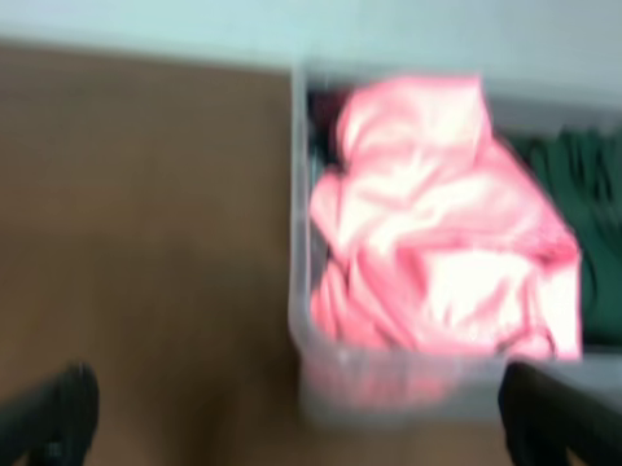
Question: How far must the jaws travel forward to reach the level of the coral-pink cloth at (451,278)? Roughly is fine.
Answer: 10 cm

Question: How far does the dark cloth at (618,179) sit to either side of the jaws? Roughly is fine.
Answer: right by 21 cm

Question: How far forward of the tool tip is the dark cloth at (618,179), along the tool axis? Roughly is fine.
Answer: 18 cm

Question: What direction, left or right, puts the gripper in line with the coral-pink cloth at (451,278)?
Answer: right

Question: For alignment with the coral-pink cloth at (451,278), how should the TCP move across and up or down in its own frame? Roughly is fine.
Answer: right by 8 cm / down by 4 cm

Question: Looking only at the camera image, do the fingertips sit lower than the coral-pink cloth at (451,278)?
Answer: yes

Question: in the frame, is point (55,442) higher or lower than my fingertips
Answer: lower

